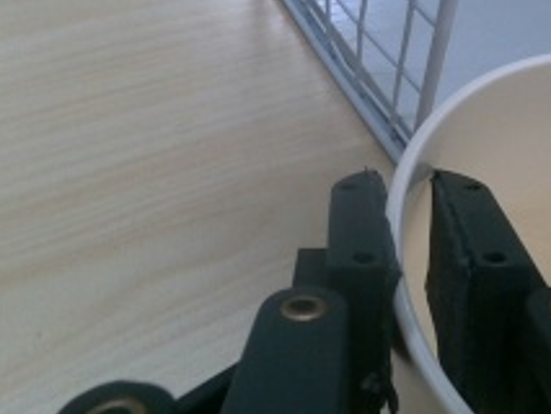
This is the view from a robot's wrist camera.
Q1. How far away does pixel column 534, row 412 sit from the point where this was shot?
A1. Depth: 6.7 cm.

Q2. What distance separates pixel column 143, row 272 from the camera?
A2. The camera is 18.5 cm from pixel column 143, row 272.

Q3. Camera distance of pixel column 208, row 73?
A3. 23.7 cm, roughly.

